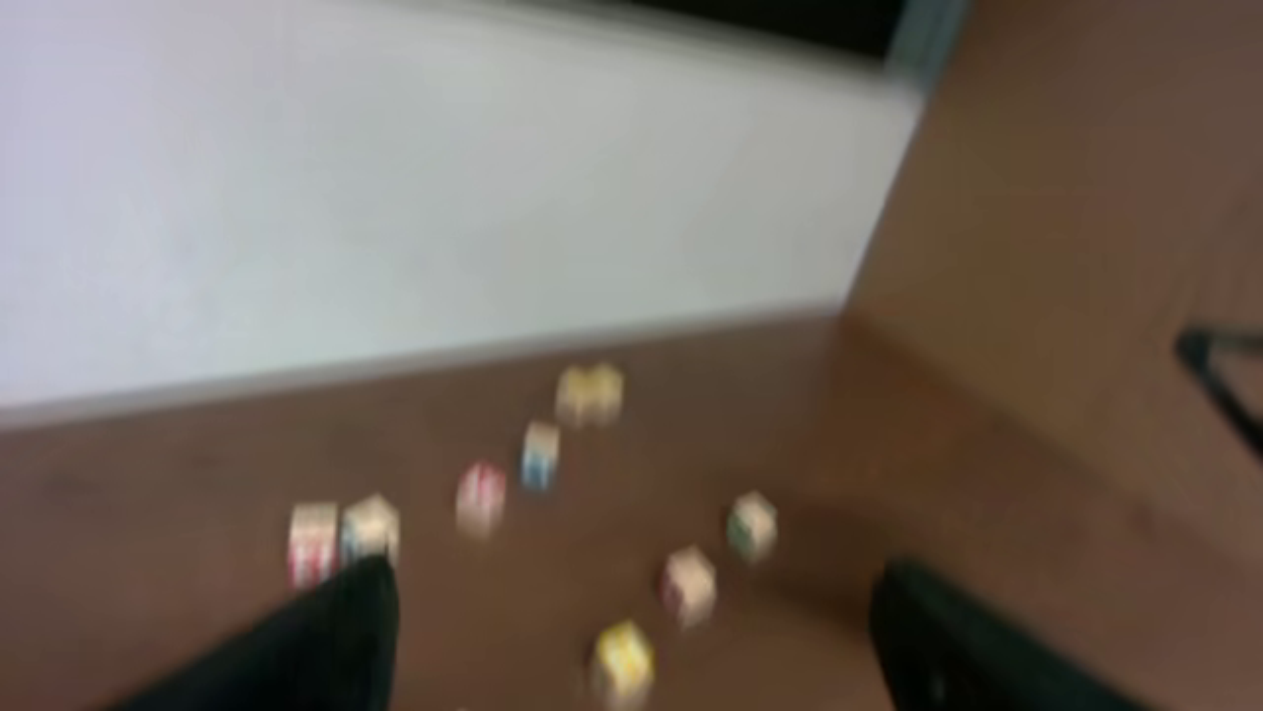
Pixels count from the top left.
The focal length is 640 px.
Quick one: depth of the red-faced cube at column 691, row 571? 20.0 inches
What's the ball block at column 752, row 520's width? 2.0 inches
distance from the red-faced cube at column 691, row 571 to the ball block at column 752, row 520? 3.7 inches
